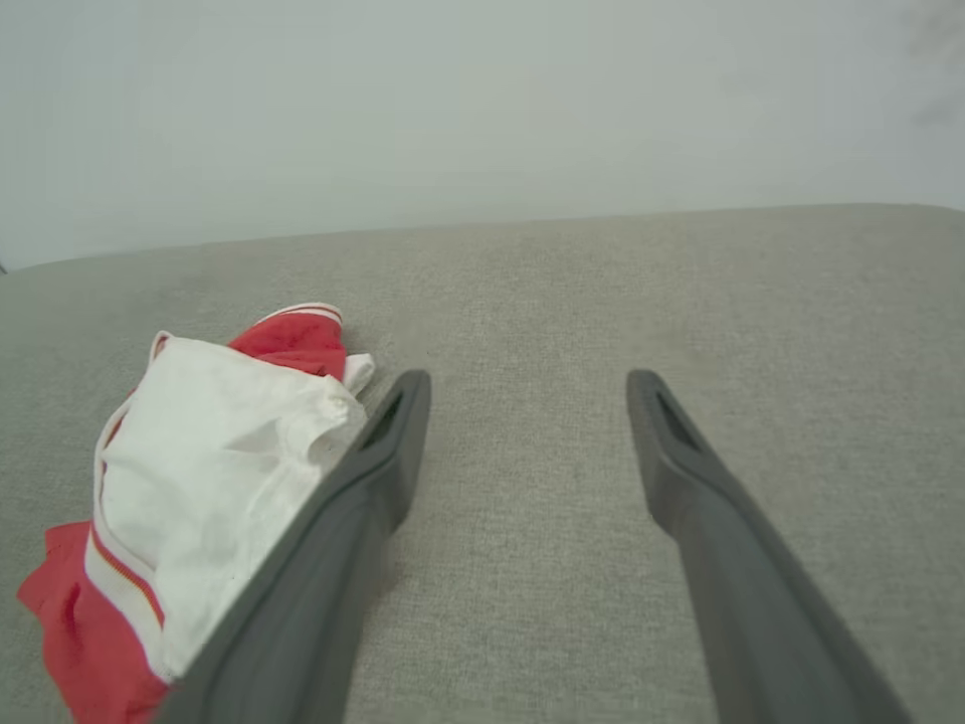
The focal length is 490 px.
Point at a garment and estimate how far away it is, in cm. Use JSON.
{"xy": [230, 430], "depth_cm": 18.7}
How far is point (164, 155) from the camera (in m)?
0.646
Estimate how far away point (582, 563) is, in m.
0.203
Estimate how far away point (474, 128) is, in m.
0.578
